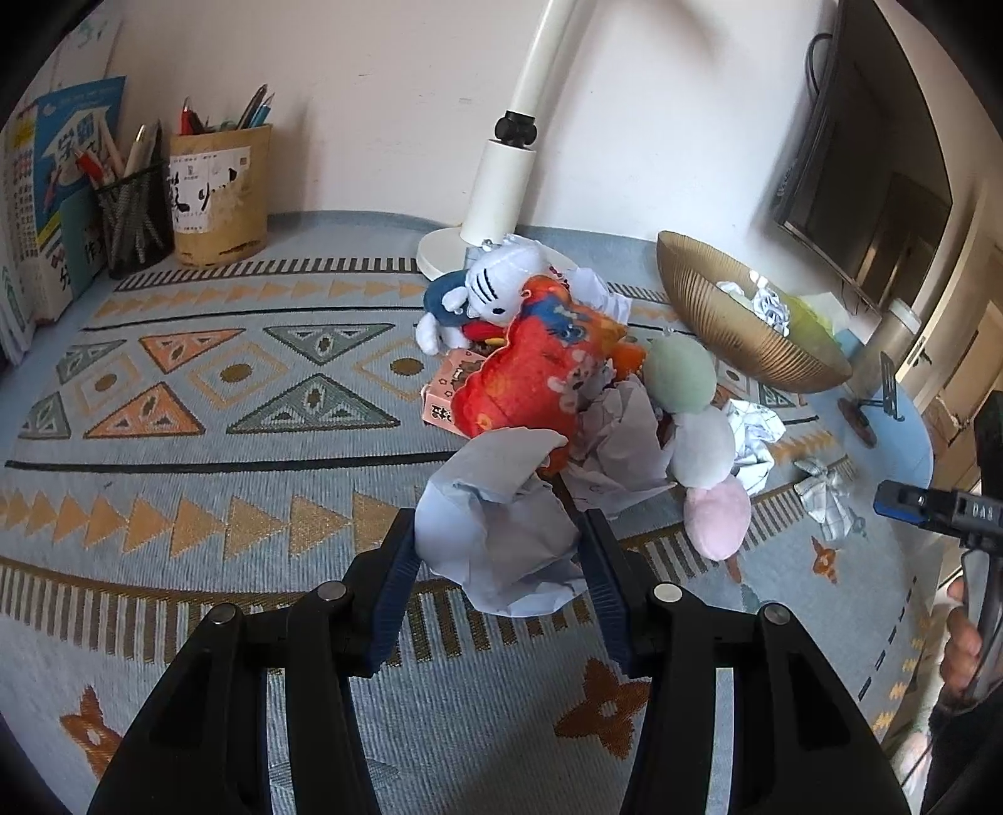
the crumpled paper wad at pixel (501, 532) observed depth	3.9 inches
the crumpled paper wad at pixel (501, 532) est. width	1.7 inches
